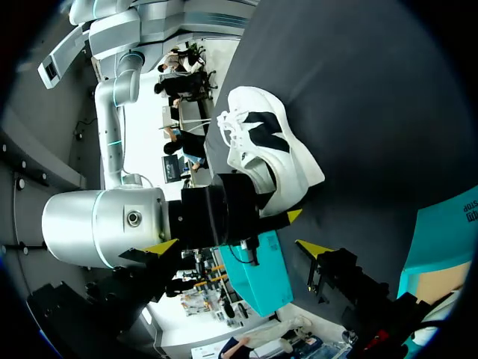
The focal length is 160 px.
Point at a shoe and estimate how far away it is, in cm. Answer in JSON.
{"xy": [264, 147], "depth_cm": 24.0}
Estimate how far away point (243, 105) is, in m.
0.290
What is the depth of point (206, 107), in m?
3.548
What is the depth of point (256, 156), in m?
0.250
